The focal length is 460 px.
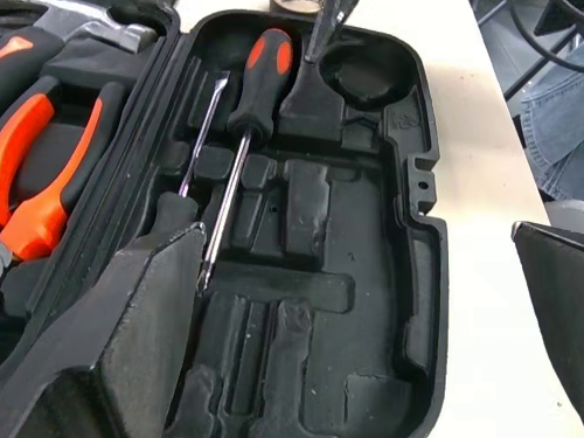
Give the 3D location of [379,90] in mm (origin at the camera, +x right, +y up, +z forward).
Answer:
(53, 78, 277)

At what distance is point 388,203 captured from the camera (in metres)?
0.24

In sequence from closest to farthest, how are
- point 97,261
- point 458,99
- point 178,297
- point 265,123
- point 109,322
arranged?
point 109,322
point 178,297
point 97,261
point 265,123
point 458,99

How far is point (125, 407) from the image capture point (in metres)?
0.07

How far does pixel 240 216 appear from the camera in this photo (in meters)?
0.22

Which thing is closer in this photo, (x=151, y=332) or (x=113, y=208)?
(x=151, y=332)

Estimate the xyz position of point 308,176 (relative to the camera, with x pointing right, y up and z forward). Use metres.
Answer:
(0.009, 0.021, 0.227)

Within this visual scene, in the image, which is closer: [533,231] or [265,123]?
[533,231]

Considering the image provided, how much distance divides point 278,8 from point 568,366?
0.30m

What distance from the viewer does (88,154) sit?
8.56 inches

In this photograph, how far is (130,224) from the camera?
203 millimetres

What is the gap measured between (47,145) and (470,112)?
0.25 m

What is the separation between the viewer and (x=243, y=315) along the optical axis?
193mm

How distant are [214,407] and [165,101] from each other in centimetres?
15.2

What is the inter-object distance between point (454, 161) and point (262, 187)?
4.84 inches

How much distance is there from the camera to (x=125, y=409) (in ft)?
0.21

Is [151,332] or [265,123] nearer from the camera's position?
[151,332]

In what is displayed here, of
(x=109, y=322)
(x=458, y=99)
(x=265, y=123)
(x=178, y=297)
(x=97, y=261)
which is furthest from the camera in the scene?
(x=458, y=99)

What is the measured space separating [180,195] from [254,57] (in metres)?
0.11

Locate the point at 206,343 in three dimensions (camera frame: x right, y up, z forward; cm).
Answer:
(-3.3, -4.9, 18.3)

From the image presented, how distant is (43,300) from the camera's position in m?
0.18

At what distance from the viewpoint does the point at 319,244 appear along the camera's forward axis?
0.21 meters

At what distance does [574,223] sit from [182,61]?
0.33 metres
